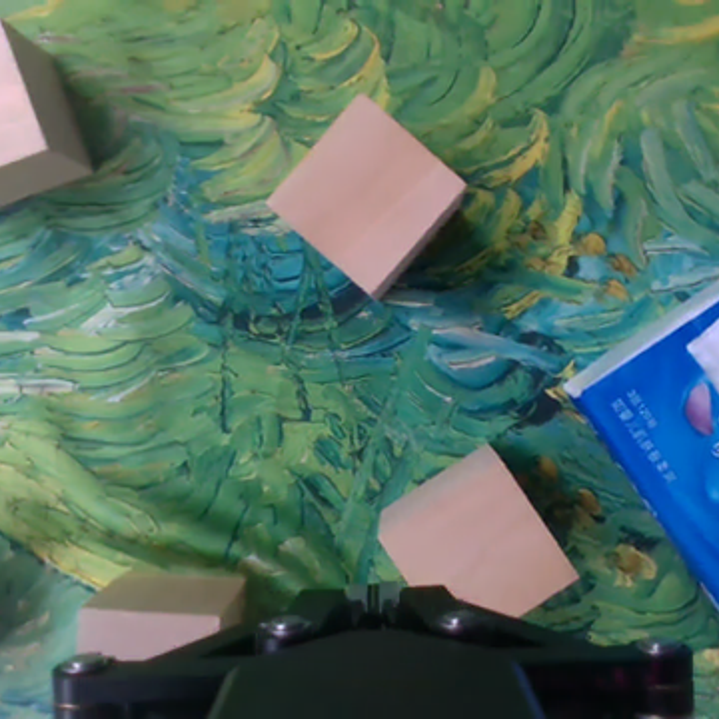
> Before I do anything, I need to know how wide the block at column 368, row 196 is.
61 mm
